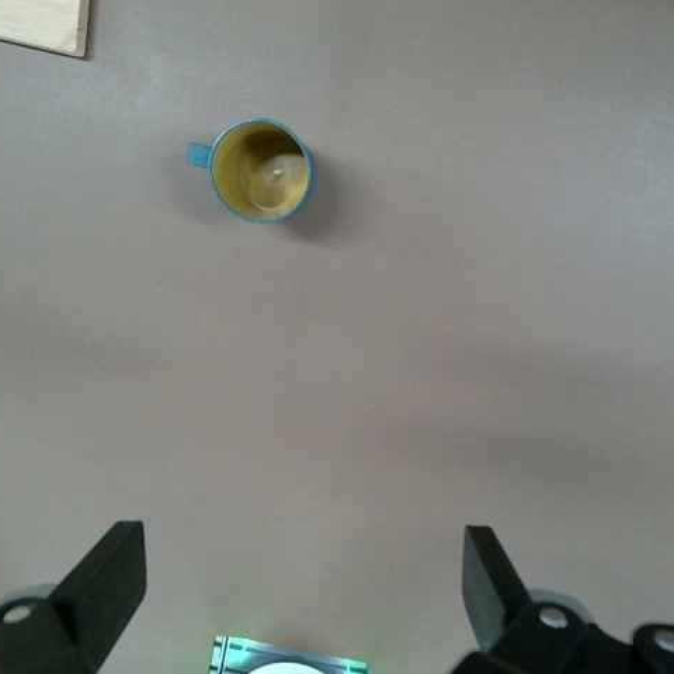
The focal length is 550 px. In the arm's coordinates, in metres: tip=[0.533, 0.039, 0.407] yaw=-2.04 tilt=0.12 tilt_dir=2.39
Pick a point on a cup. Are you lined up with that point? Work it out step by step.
Cup: pixel (259, 164)
Where the gripper would land: (343, 305)
Gap right in the picture ≈ -0.080 m
Gap up in the picture ≈ 0.140 m
Picture right, in the arm's axes = (cos(yaw), sin(yaw)) = (cos(-2.04), sin(-2.04)) = (-0.452, -0.892)
Picture up, in the arm's axes = (-sin(yaw), cos(yaw)) = (0.892, -0.452)
Move = gap right * picture right + gap up * picture up = -0.080 * (-0.452, -0.892) + 0.140 * (0.892, -0.452) = (0.161, 0.008) m
Target = tip + move = (0.533, 0.039) + (0.161, 0.008) = (0.694, 0.047) m
Distance to move = sqrt(0.161^2 + 0.008^2) = 0.161 m
Lined up (within 0.02 m)? 0.161 >= 0.02, so no
